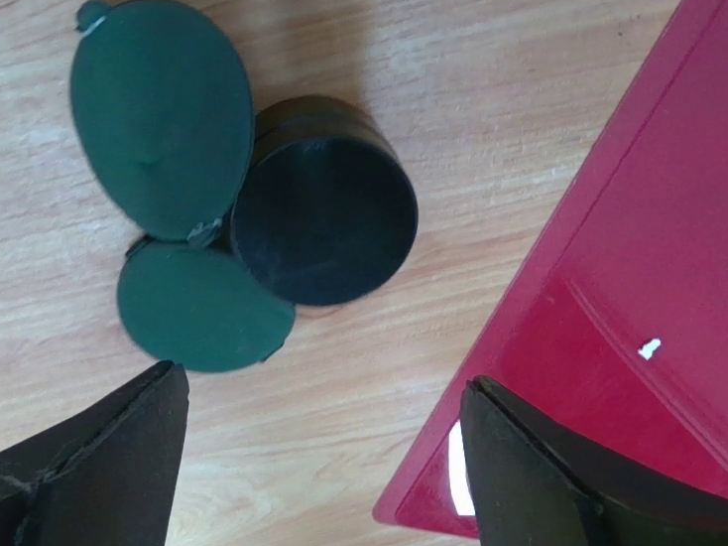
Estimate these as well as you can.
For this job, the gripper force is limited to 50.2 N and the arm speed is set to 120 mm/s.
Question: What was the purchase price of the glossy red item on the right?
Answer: The price of the red item cannot be determined from the photo.

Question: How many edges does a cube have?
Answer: Twelve edges

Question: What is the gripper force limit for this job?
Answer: The gripper force is limited to 50.2 N.

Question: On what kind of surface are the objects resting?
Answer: A light wood-grain surface

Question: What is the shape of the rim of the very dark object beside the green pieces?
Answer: The rim of the very dark object is round.

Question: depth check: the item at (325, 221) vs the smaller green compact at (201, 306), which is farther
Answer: The smaller green compact is deeper.

